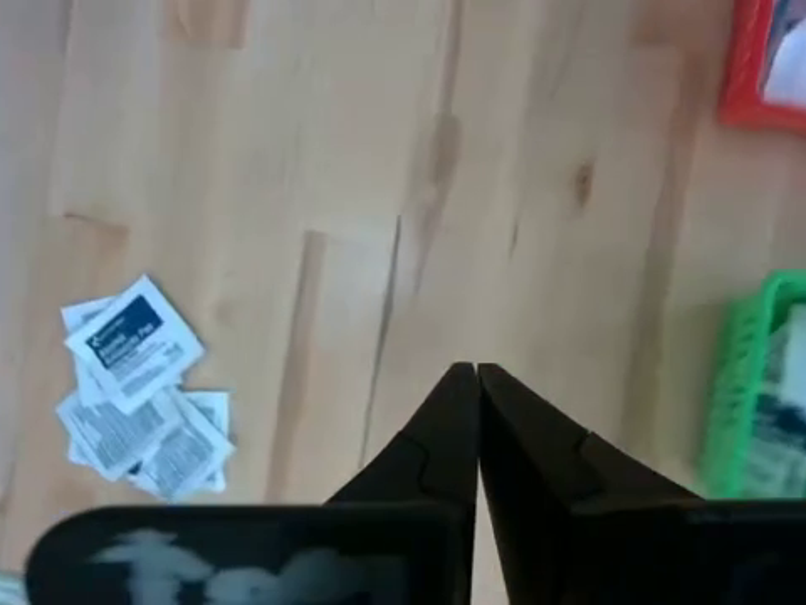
**Question:** With the green basket at (758, 313) as reference, answer right or left: where is the white printed packet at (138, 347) in the image?
**Answer:** Left

**Question:** Does the white printed packet have a width smaller than 20 mm?
**Answer:** No

